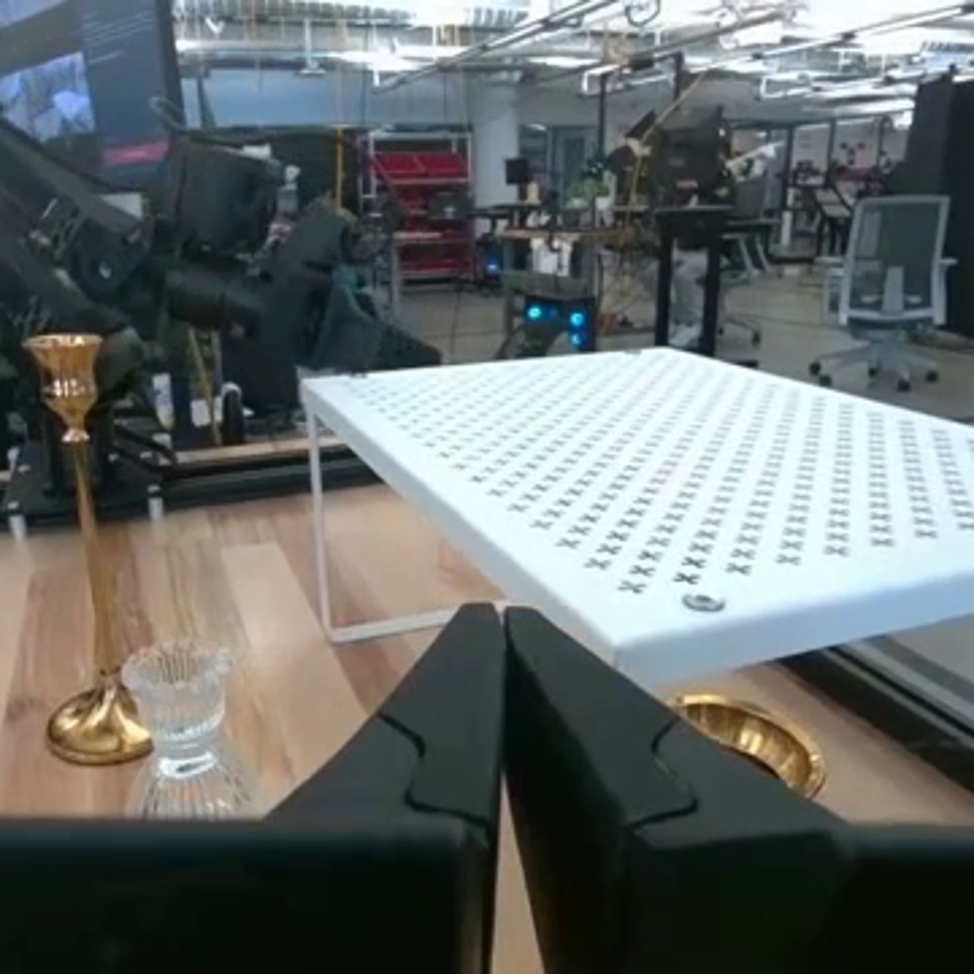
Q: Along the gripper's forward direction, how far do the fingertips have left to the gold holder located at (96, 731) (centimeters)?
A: About 25.1 centimeters.
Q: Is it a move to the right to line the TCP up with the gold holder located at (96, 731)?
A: nope
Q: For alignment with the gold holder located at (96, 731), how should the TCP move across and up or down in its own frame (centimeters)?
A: Left: 16.3 centimeters, then down: 19.4 centimeters.
